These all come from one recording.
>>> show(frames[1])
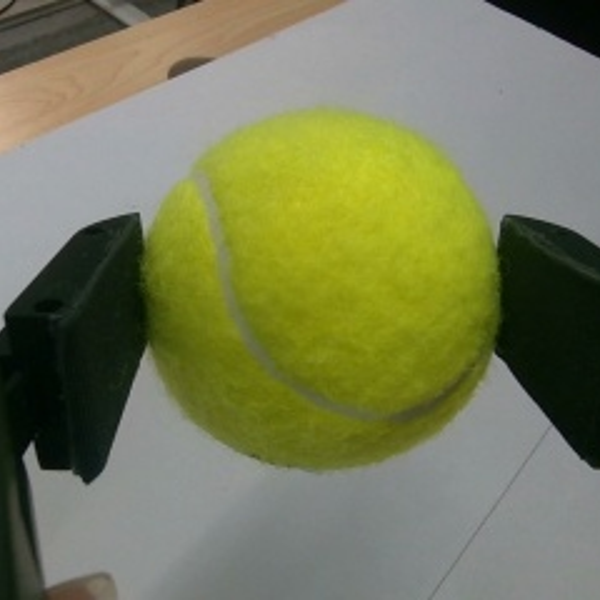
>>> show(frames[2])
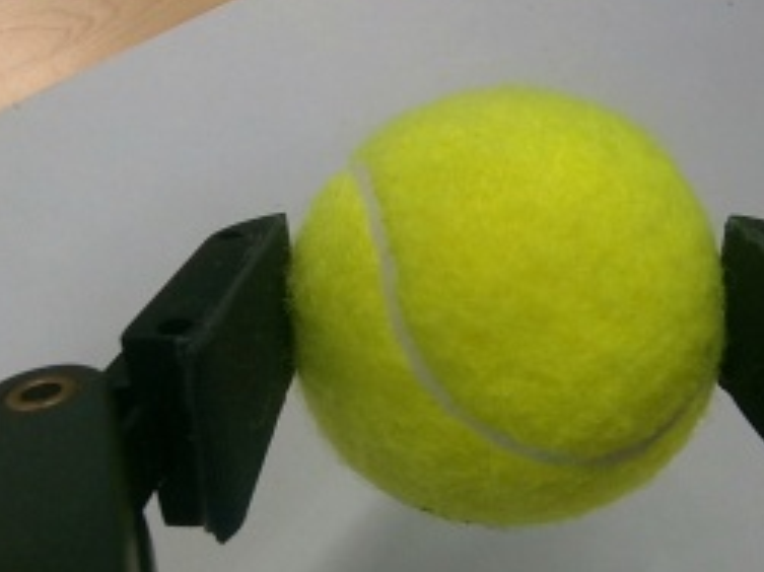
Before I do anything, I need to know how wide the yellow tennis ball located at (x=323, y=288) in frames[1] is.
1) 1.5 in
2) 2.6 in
2

